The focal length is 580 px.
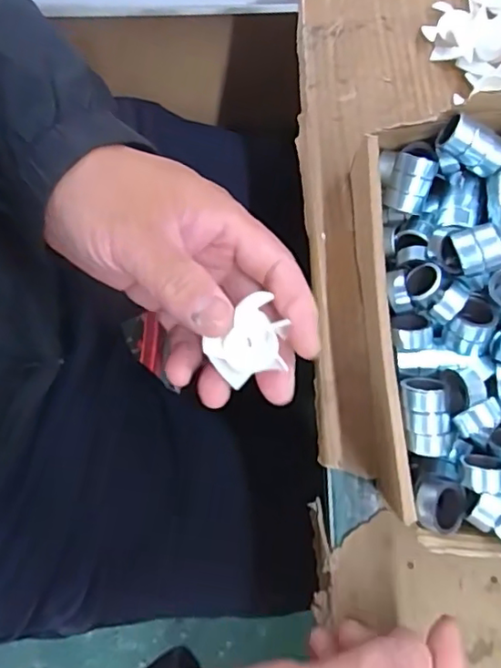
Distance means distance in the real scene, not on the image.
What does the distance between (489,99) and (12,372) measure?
12.60 inches

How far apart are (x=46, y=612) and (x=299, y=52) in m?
0.446

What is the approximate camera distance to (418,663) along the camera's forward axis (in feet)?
0.923

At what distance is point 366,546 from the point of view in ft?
1.153

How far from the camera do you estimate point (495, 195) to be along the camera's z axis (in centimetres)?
28.4

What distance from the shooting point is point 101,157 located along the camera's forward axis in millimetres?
258

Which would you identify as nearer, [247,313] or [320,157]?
[247,313]

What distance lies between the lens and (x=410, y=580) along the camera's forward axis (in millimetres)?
349

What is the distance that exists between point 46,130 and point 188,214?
0.080m

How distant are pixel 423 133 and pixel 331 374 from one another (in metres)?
0.150

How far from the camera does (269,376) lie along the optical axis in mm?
286

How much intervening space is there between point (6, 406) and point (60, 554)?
0.127 meters

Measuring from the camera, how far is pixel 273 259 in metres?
0.277

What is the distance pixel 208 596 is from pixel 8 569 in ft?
0.549

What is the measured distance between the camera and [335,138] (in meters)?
0.357

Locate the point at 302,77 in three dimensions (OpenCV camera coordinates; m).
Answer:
(0.035, -0.177, 0.361)

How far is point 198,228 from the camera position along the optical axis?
271 mm

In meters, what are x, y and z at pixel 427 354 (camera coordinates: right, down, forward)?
(0.090, 0.005, 0.301)

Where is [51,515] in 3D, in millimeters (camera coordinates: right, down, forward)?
(-138, 115, 437)
